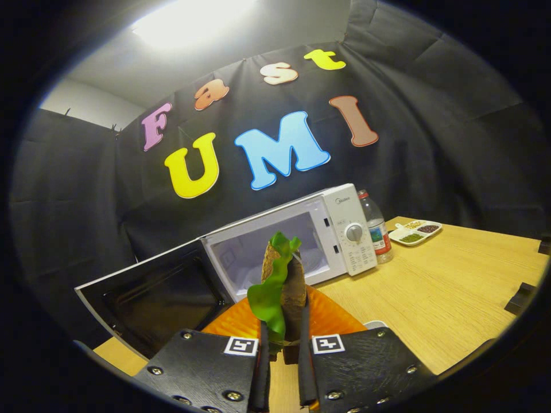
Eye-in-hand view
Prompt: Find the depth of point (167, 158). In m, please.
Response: about 0.839 metres

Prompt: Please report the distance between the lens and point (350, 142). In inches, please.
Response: about 27.9 inches

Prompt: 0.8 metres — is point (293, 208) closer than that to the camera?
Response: yes

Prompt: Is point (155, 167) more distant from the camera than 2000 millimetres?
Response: no

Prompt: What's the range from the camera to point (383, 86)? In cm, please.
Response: about 65.8 centimetres

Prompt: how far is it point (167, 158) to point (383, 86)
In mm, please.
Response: about 1201 millimetres

